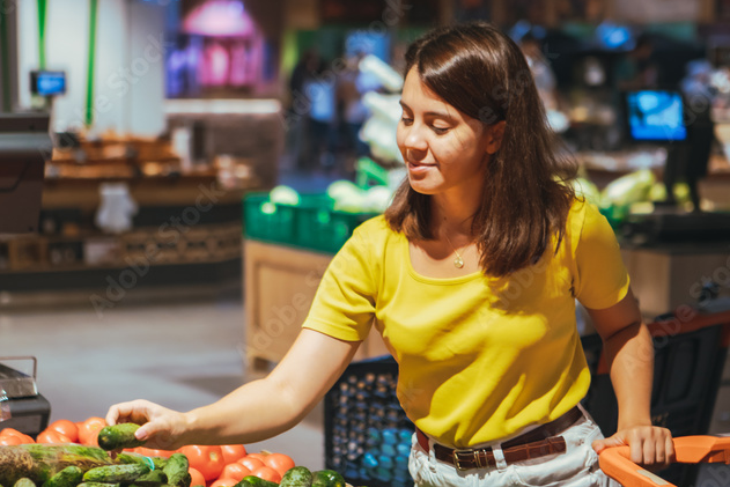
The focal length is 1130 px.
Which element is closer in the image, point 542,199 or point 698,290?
point 542,199

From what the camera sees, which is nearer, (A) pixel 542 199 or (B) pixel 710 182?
(A) pixel 542 199

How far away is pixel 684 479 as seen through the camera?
9.21 feet

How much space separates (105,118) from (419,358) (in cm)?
899

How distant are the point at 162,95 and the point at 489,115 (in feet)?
37.7

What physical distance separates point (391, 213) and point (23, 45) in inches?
320

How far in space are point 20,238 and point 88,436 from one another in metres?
6.30

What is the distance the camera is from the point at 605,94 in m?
15.6

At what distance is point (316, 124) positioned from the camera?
1935 cm

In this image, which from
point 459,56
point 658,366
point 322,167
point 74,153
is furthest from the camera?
point 322,167

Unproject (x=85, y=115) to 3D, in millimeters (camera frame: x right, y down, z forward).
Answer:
(-2365, -1082, 9757)

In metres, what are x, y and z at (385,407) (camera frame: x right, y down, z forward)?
(0.05, 0.41, 2.83)

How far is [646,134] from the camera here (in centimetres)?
520

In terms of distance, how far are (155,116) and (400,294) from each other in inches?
448

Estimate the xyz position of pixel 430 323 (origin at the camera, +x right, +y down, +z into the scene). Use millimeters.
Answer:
(110, 134, 1892)

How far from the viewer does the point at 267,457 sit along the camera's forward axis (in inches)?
88.9

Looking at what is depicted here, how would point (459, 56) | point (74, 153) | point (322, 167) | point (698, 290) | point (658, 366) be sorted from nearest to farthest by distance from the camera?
point (459, 56), point (658, 366), point (698, 290), point (74, 153), point (322, 167)

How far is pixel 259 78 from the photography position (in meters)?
22.4

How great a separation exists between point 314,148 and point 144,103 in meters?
6.72

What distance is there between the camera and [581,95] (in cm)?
1571

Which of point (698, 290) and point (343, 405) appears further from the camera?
point (698, 290)

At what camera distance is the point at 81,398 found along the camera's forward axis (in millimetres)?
5582

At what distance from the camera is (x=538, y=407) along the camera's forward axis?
76.1 inches
